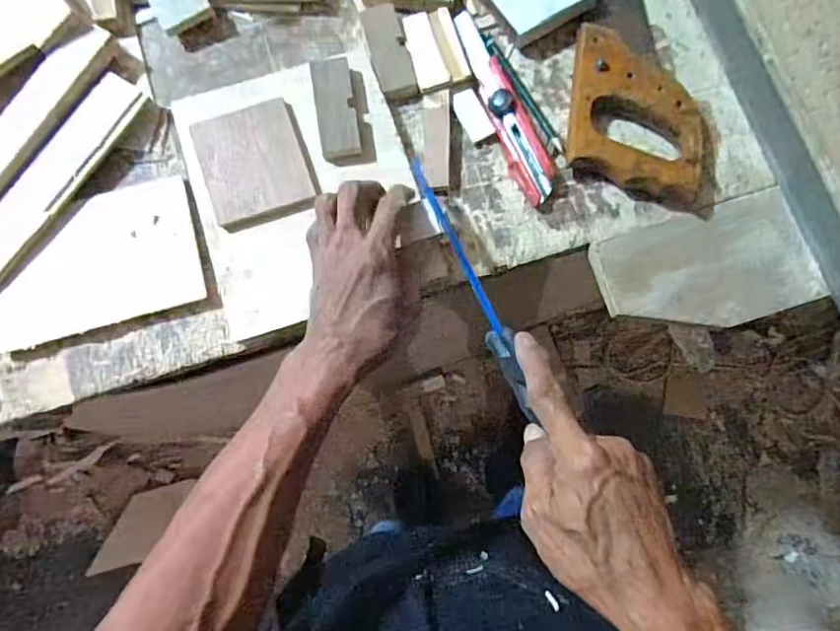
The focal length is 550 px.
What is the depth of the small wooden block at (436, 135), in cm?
45.7
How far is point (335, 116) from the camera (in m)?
0.436
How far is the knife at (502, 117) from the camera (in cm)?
46.5
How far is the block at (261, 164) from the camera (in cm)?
43.4
